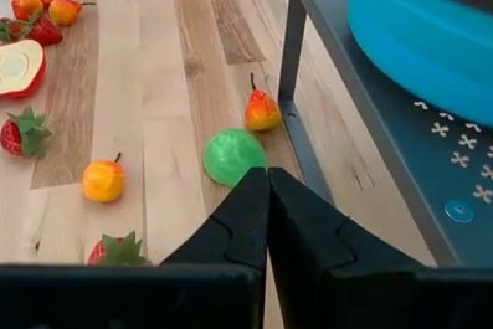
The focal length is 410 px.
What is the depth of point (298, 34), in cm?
31.3
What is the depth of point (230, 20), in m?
0.47
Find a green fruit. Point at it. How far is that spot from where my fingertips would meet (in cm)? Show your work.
Where the fingertips would meet: pixel (269, 184), depth ≈ 10.9 cm
Green fruit: pixel (232, 152), depth ≈ 31.3 cm
Forward = object depth - fingertip depth = 31.3 - 10.9 = 20.4 cm
Right of the fingertips ≈ -0.9 cm
Down from the fingertips ≈ 0.9 cm
Straight-line distance = √(forward² + right² + down²) = √(20.4² + (-0.9)² + 0.9²) = 20.4 cm
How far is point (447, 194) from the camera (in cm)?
14.7
